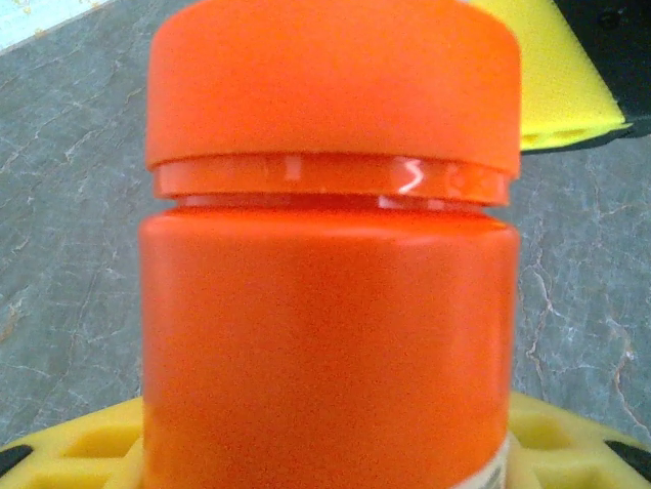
**Question:** closer one? the orange bottle @ (x=326, y=308) / the point at (x=77, y=59)
**Answer:** the orange bottle @ (x=326, y=308)

**Question:** How far is the point at (x=574, y=104) located from the point at (x=490, y=106)? Report lengths in cm.
**Answer:** around 7.2 cm

